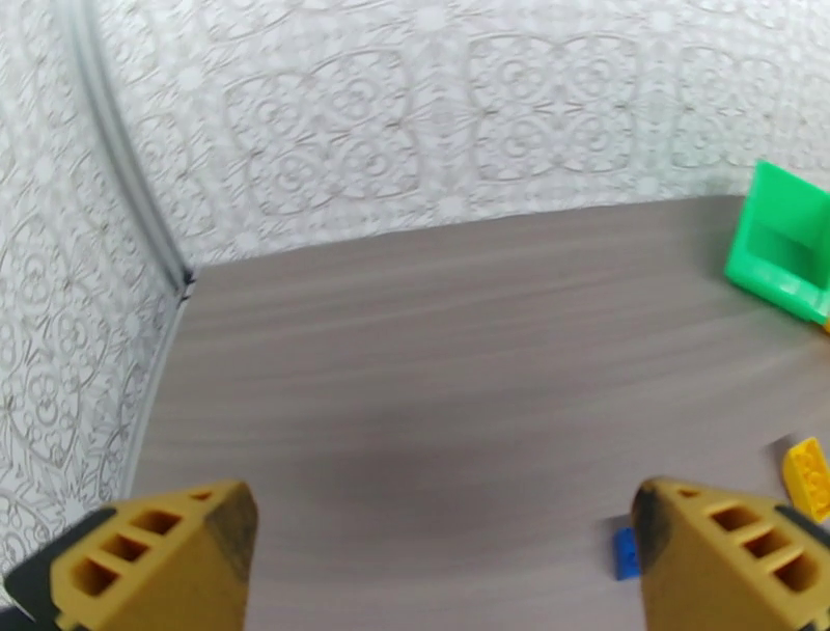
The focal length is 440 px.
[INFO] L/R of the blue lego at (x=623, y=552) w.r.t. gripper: right
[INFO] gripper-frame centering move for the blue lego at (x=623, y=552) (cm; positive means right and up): 10.4, -12.9
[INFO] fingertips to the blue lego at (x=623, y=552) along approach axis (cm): 4.9
